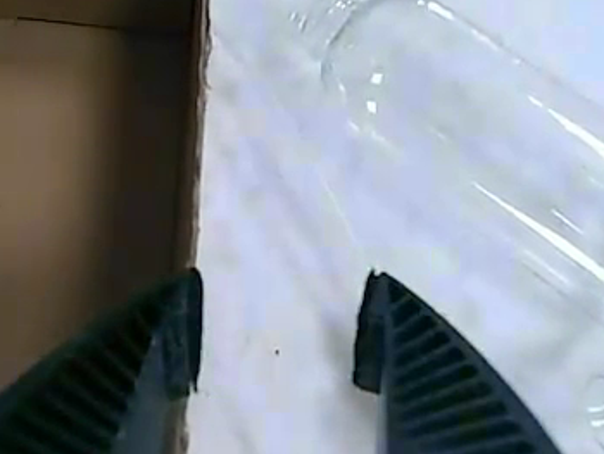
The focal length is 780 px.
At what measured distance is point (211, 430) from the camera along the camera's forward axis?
183 mm

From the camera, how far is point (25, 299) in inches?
7.38

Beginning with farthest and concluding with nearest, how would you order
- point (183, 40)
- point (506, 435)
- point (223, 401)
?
point (183, 40)
point (223, 401)
point (506, 435)

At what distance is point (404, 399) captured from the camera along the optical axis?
109 mm

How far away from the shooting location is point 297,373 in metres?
0.190

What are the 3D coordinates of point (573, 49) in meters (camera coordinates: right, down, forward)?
(0.084, -0.055, 0.247)

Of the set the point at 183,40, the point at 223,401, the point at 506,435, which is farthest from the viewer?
the point at 183,40

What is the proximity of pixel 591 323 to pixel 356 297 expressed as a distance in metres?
0.061

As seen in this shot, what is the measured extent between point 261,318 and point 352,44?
9.2 cm

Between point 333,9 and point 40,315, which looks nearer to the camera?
point 40,315

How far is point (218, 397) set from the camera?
0.611ft

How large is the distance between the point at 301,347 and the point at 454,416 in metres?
0.091

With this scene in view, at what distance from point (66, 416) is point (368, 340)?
54mm

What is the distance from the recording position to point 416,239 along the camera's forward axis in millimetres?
210

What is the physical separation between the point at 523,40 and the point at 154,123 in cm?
11.8

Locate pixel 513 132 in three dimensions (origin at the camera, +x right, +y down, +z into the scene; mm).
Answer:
(61, -28, 230)

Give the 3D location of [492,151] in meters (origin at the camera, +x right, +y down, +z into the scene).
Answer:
(0.054, -0.022, 0.226)

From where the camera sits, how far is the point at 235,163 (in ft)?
0.697

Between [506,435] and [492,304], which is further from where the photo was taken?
[492,304]

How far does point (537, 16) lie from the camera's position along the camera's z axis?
251 mm

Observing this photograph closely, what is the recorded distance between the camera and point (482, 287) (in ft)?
0.679

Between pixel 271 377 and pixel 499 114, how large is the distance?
0.343 ft

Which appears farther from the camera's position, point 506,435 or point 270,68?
point 270,68
